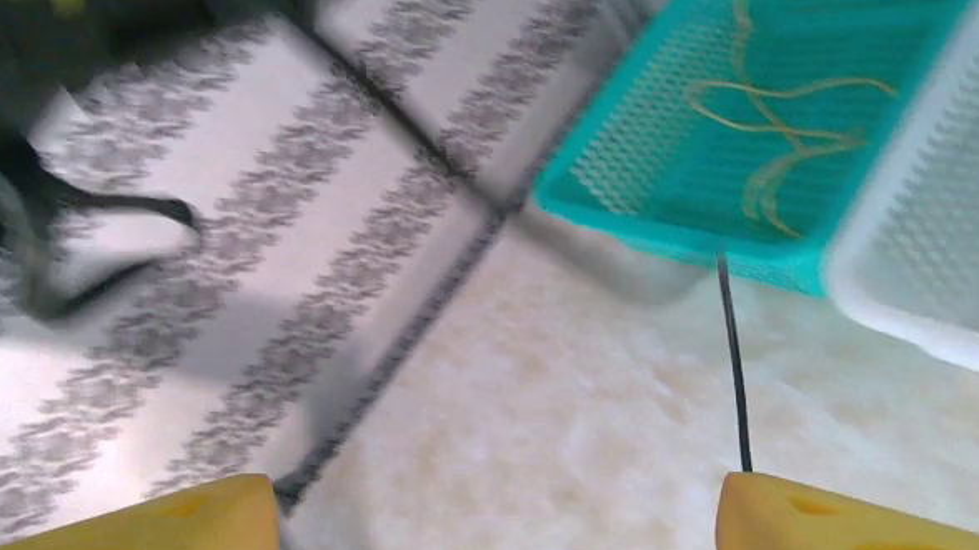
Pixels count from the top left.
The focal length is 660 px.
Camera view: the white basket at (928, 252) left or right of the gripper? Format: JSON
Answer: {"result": "right"}
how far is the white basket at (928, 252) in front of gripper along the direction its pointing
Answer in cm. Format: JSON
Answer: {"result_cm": 26.5}
